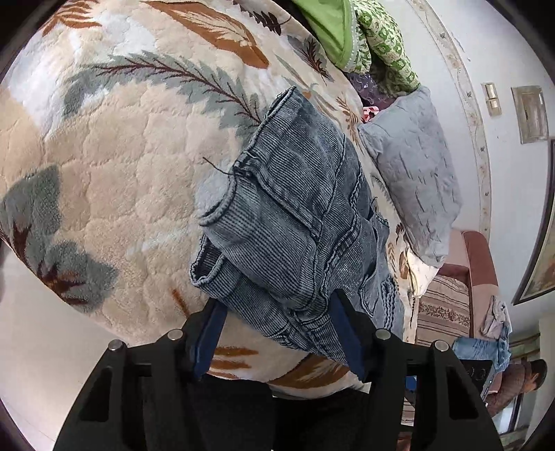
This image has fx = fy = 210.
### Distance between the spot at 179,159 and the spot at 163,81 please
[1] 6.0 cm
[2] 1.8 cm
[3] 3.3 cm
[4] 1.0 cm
[1] 6.0 cm

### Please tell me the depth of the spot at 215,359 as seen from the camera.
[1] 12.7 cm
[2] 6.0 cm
[1] 12.7 cm

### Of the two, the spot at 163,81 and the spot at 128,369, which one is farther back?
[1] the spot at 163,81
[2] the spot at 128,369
[1] the spot at 163,81

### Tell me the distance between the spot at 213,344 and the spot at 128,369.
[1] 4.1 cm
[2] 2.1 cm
[1] 4.1 cm

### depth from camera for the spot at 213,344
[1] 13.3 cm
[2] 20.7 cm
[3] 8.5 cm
[3] 8.5 cm

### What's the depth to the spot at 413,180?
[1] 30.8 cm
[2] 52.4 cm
[2] 52.4 cm

